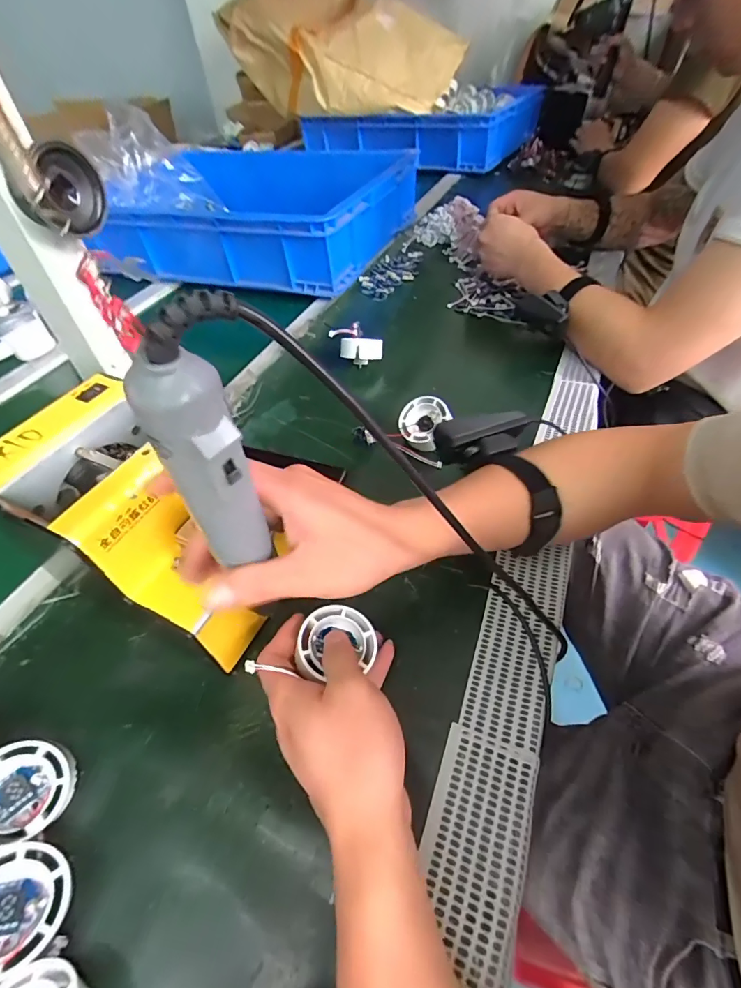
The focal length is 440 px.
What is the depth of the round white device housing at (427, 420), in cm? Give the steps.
Edges: (438, 397), (411, 447)
True size ≈ 6.1 cm
Size in the image = √((438 - 411)² + (447 - 397)²) = 57 px
Depth = focal length × true size / size in the image = 440 × 6.1 / 57 = 47.1 cm
